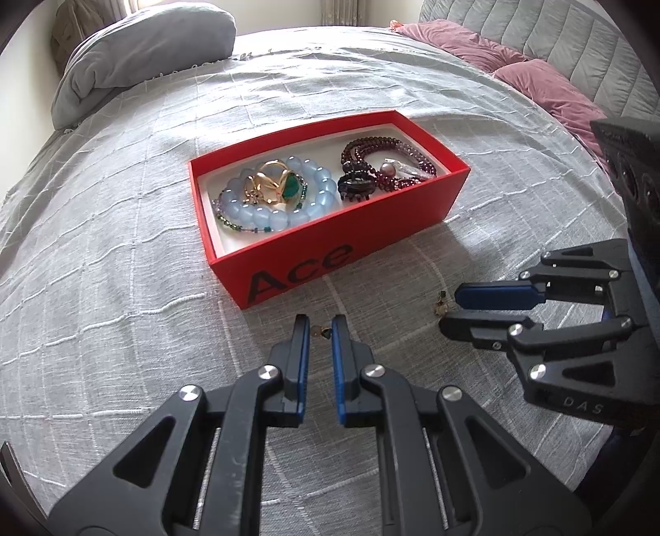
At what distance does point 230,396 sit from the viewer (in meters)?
0.07

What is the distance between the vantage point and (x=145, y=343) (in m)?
0.14

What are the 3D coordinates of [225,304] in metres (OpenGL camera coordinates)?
(-0.061, -0.029, -0.155)

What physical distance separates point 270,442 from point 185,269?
13.0cm

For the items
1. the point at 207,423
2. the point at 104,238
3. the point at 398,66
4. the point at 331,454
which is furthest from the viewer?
the point at 398,66

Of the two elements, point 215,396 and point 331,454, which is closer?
point 215,396

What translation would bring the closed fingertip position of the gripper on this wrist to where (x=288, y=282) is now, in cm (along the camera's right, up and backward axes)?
(-1.8, 2.1, -2.3)

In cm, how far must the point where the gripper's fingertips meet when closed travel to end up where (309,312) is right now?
2.4

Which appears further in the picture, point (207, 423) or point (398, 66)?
point (398, 66)

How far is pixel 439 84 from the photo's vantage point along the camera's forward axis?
39.3 cm

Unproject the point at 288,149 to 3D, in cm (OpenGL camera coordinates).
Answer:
(-2.2, 8.1, -17.3)

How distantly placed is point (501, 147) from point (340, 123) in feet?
0.90

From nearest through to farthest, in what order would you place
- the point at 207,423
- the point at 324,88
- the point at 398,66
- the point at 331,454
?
the point at 207,423, the point at 331,454, the point at 324,88, the point at 398,66

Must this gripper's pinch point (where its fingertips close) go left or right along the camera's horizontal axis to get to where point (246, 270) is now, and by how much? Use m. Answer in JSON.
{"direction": "left", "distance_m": 0.035}

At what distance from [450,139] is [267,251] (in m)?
0.28

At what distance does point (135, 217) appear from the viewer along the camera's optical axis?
19.6 centimetres

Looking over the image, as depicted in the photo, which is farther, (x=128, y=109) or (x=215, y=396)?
(x=128, y=109)

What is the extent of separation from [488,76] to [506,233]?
734mm

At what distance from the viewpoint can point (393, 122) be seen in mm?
197

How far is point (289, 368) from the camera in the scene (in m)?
0.08

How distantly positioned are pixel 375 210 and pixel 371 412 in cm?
10.1

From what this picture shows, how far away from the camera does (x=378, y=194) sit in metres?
0.16

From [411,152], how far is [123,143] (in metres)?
0.40

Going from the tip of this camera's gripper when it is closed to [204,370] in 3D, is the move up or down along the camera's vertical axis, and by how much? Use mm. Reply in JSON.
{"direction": "down", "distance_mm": 32}

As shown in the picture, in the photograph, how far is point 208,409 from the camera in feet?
0.21

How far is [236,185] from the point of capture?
0.507 ft

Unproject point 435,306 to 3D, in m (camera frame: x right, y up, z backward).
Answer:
(0.077, -0.031, -0.154)
